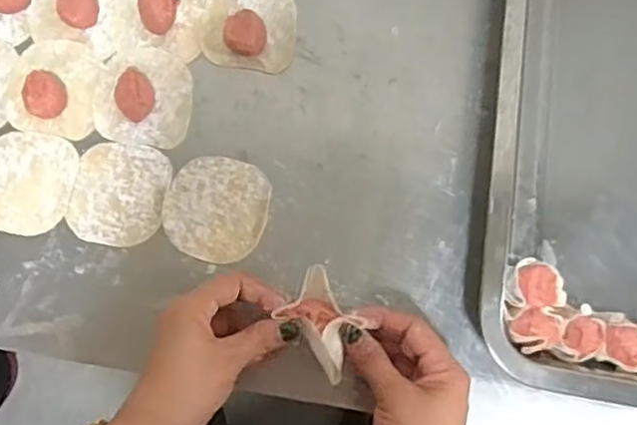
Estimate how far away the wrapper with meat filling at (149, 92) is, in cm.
49.7
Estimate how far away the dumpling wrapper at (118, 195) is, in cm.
48.5
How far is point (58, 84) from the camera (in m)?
0.49
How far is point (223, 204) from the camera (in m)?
0.48
